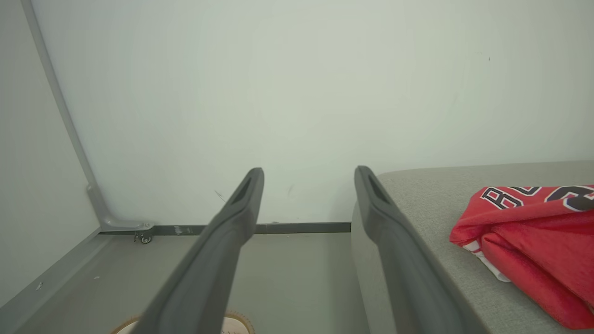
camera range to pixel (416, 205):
0.43 metres
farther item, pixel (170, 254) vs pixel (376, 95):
Pixel (170, 254)
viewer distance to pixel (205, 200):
0.91 metres
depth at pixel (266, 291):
0.72 metres
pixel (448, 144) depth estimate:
0.74 metres
